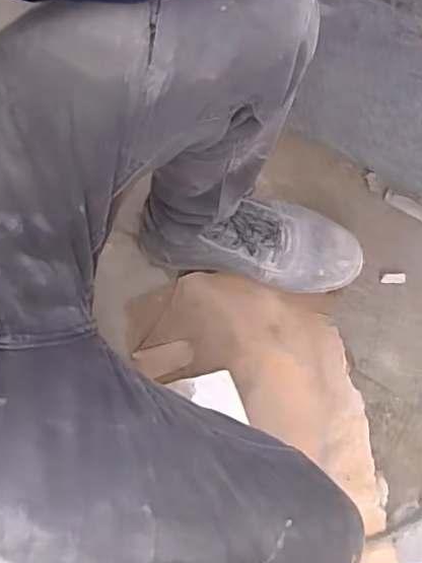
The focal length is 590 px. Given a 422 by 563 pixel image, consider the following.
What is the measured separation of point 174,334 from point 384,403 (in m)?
0.289

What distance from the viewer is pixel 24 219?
1.441 feet

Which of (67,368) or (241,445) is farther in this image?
(241,445)

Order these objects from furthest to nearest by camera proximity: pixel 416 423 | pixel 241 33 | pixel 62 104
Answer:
pixel 416 423 > pixel 62 104 > pixel 241 33

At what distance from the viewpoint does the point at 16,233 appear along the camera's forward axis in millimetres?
440

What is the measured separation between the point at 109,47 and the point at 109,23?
0.013m

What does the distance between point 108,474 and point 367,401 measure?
409mm

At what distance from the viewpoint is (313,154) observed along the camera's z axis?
83.1cm

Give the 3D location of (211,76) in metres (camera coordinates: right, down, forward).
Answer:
(0.001, -0.125, 0.351)

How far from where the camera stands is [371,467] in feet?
2.471

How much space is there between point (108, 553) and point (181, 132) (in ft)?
1.004

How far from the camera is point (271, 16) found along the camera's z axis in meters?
0.330

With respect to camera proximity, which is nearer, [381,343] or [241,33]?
[241,33]

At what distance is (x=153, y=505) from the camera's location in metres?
0.473

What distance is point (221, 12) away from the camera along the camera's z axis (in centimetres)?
32.5

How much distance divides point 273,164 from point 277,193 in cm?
4.3

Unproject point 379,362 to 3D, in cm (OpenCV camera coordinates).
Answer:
(22.4, 10.5, 77.5)

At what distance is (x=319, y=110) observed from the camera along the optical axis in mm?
732

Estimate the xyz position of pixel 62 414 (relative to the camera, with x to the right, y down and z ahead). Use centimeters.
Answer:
(-10.5, 9.4, 46.1)

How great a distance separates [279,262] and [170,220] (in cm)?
15.6

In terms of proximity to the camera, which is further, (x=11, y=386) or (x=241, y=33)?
(x=11, y=386)

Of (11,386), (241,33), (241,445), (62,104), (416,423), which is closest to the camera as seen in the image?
(241,33)

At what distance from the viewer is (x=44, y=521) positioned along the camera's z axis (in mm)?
462
